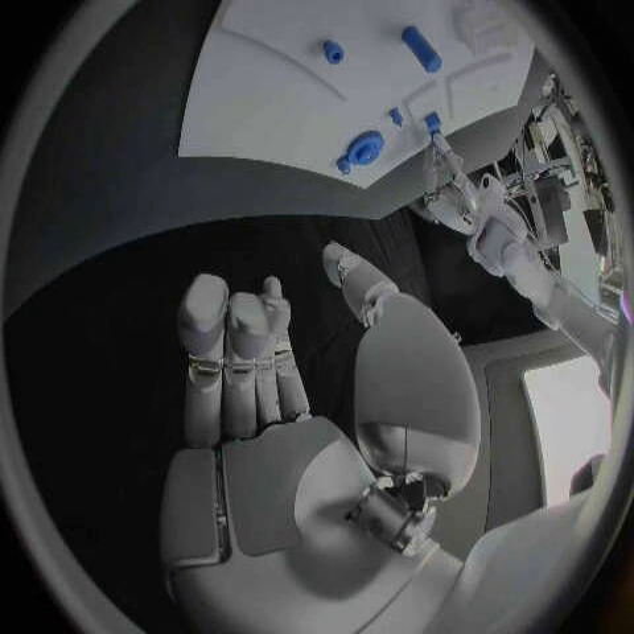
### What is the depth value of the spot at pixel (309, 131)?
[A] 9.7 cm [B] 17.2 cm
B

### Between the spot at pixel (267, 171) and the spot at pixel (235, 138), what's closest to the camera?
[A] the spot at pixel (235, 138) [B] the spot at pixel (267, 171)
A

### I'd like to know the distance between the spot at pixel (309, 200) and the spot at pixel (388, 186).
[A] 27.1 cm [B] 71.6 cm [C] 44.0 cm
A

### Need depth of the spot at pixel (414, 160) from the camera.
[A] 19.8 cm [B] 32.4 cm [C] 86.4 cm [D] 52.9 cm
B

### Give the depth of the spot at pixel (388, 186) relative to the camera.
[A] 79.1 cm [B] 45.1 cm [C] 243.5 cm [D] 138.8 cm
B

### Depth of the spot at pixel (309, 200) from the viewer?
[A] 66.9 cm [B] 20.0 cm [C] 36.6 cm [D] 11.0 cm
C

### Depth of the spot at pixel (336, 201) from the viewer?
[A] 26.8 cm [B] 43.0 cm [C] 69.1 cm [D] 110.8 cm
B

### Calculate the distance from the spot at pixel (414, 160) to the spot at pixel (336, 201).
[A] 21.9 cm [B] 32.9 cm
A

